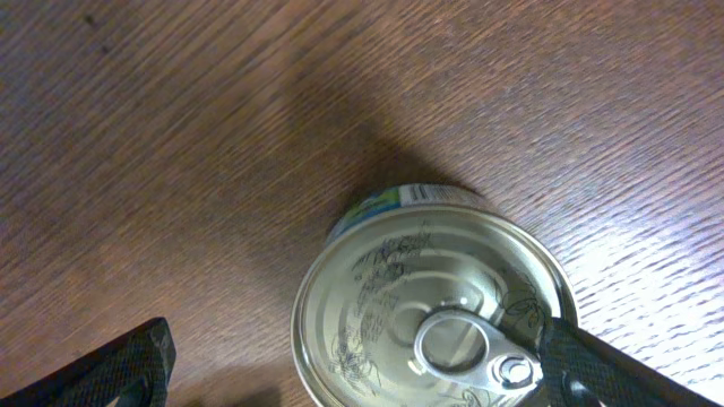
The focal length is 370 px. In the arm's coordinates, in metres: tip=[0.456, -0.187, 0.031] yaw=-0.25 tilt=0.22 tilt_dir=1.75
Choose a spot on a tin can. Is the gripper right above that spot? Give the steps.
Tin can: pixel (436, 288)
Going straight down, the gripper lands at: (359, 326)
Error right in the image ≈ 0.020 m
Error up in the image ≈ 0.012 m
Image right, in the arm's axes = (cos(yaw), sin(yaw)) = (cos(-0.25), sin(-0.25)) = (0.969, -0.247)
Image up, in the arm's axes = (-sin(yaw), cos(yaw)) = (0.247, 0.969)
Move = error right * image right + error up * image up = 0.020 * (0.969, -0.247) + 0.012 * (0.247, 0.969) = (0.022, 0.007) m
New position = tip + move = (0.456, -0.187) + (0.022, 0.007) = (0.478, -0.180) m
Length of the move = sqrt(0.022^2 + 0.007^2) = 0.023 m
Lined up (within 0.02 m)? 0.023 >= 0.02, so no
